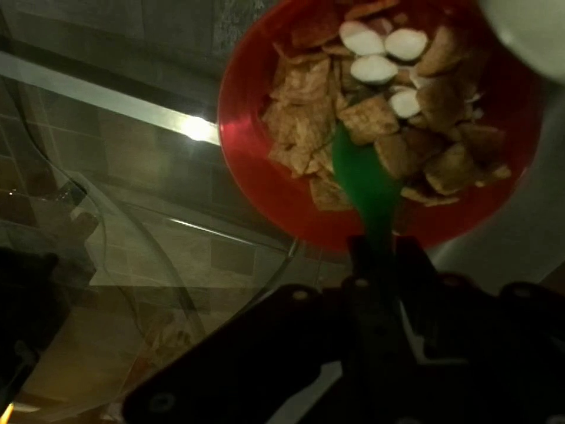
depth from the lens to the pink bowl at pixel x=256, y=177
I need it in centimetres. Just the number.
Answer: 19.7
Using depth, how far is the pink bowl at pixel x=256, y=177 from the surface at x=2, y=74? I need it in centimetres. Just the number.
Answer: 16.6
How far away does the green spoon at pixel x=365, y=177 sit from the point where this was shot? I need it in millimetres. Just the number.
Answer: 169
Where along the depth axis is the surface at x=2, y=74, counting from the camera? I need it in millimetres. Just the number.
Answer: 251
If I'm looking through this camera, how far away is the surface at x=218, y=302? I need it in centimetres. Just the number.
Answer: 176.7
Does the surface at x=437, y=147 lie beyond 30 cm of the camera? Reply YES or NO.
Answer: NO
